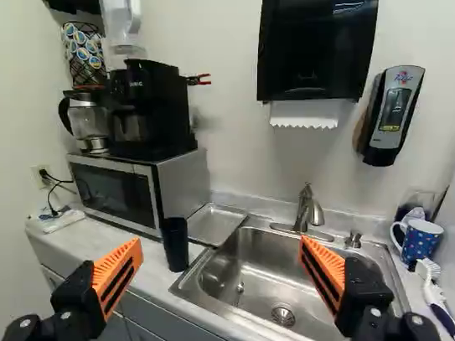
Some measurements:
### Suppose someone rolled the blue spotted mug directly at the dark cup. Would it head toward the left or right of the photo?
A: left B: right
A

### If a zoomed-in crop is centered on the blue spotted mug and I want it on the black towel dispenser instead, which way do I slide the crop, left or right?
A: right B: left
B

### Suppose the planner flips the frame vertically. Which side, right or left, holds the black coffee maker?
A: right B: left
B

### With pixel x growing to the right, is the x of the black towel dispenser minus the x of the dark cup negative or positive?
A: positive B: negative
A

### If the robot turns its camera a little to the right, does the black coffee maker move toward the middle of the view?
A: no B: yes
A

